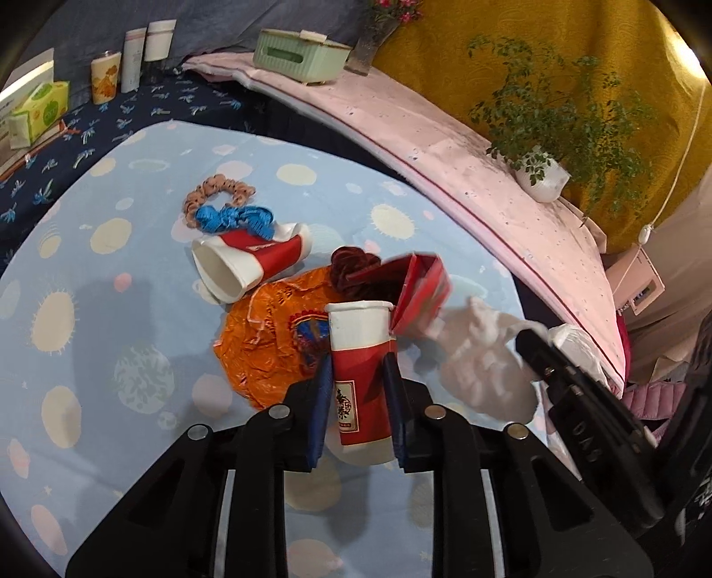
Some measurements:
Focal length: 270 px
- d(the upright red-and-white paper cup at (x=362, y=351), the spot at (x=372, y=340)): 0.7 cm
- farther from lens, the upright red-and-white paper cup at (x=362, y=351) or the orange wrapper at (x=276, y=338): the orange wrapper
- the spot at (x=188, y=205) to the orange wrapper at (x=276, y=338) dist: 17.3 cm
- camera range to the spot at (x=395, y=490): 16.4 cm
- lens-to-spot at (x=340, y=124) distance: 41.7 cm
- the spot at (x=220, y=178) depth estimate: 25.6 cm
